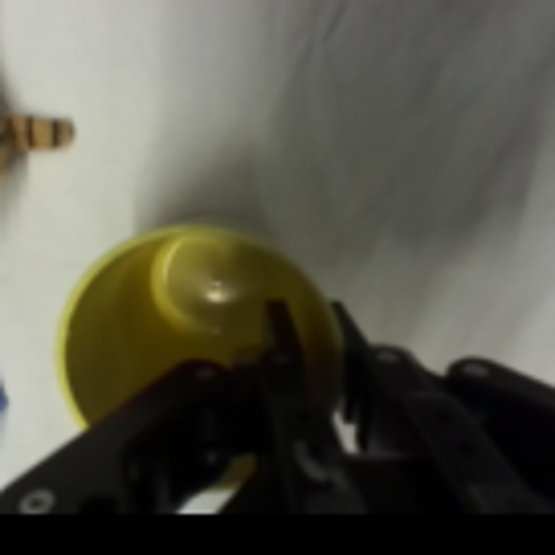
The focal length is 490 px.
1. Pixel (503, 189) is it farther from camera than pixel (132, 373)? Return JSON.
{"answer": true}
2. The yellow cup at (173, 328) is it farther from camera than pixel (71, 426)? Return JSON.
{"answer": false}
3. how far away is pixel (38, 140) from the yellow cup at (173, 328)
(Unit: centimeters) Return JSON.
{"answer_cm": 9.2}
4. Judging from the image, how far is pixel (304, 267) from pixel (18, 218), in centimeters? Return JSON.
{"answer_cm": 12.4}
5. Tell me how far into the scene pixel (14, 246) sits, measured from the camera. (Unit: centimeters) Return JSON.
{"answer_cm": 20.4}
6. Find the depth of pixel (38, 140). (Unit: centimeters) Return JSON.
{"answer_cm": 18.3}
